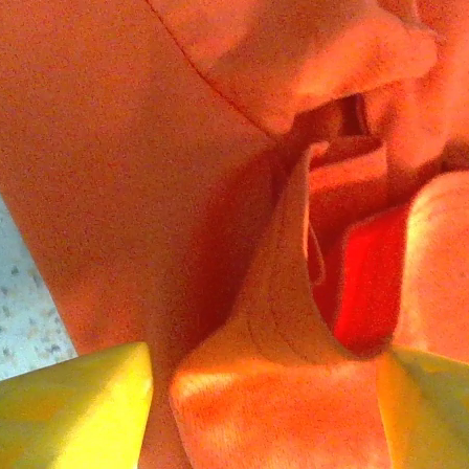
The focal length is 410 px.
Would moving the gripper 130 mm in its pointing direction leave it still before the orange fabric at pixel column 143, row 107?
Options: No | Yes
=> No
To grab the orange fabric at pixel column 143, row 107, do I steer left or right?
Options: right | left
=> left
Robot, how far up or down in your own frame do you need to shift to line up with the orange fabric at pixel column 143, row 107?
Options: down: 47 mm | up: 47 mm
=> up: 47 mm
